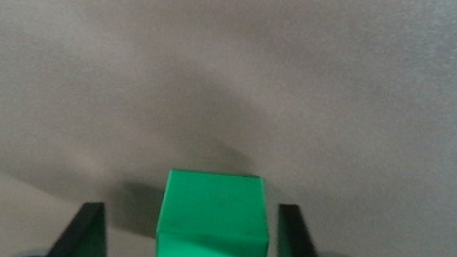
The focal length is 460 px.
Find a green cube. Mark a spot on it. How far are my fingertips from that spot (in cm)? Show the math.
Where the fingertips would meet: at (190, 245), depth ≈ 16.4 cm
Green cube: at (211, 235), depth ≈ 12.9 cm
Forward = object depth - fingertip depth = 12.9 - 16.4 = -3.5 cm
Right of the fingertips ≈ 0.8 cm
Down from the fingertips ≈ -1.6 cm
Distance = sqrt(forward^2 + right^2 + down^2) = sqrt((-3.5)^2 + 0.8^2 + (-1.6)^2) = 3.9 cm
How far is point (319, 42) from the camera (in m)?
0.144
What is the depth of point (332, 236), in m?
0.169
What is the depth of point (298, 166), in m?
0.160
